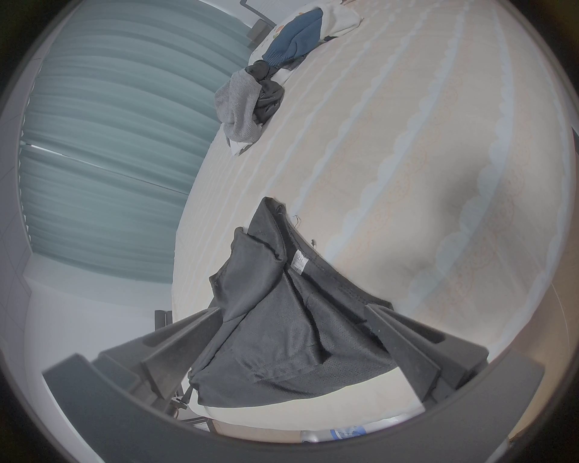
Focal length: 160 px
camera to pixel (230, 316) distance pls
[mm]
229 mm.
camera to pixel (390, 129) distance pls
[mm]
119 mm.
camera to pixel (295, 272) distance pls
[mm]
161 mm.
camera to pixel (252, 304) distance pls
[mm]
197 mm.
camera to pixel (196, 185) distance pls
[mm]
1025 mm.
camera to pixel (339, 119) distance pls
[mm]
169 mm.
